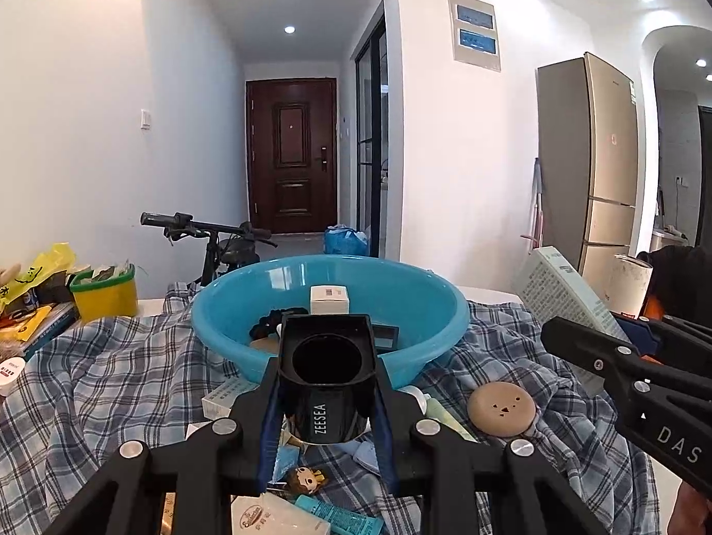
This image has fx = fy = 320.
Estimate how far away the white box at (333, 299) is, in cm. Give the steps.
Real size ≈ 5.8 cm
Edges: (310, 299), (348, 299)
Size in pixels = 348 - 310 = 38 px
Depth = focal length * real size / size in pixels = 320 * 5.8 / 38 = 48.8 cm
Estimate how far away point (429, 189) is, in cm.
161.3
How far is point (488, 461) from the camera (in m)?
0.065
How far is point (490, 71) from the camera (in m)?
1.348
